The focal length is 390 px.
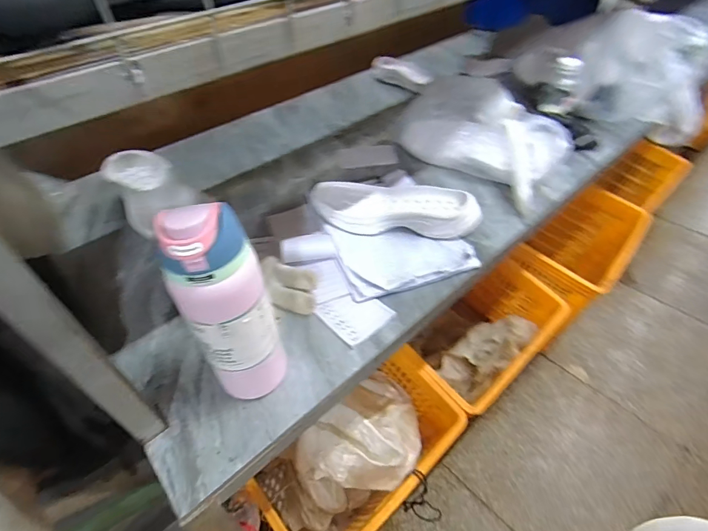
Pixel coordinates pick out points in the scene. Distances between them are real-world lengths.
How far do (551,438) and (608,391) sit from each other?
33.1 centimetres

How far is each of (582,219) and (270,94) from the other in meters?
1.38

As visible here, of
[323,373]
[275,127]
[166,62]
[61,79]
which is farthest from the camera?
[275,127]

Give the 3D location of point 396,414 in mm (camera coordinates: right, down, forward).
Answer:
(106, 375, 990)

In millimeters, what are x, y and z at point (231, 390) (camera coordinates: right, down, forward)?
(-153, 156, 490)

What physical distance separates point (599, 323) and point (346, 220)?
143.3 centimetres

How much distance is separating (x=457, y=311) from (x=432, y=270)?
0.87 m

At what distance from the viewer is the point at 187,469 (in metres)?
0.44

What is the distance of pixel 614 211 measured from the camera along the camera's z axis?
147.5 centimetres

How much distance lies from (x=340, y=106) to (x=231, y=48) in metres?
0.89

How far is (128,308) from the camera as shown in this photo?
2.020 feet

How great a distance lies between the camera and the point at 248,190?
2.681 ft

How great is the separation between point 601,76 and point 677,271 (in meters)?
1.63

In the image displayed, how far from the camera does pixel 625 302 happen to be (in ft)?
5.53

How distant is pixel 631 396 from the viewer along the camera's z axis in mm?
1484

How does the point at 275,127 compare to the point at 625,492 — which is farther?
the point at 625,492

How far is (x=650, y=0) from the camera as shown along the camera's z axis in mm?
1308

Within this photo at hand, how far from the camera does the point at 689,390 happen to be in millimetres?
1495

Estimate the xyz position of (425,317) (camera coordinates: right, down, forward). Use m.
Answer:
(0.107, 0.077, 0.585)

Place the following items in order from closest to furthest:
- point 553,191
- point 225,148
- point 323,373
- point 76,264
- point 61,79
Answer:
point 61,79 < point 323,373 < point 76,264 < point 553,191 < point 225,148

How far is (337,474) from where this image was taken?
83.2cm

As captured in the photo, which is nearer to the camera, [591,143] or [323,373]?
[323,373]
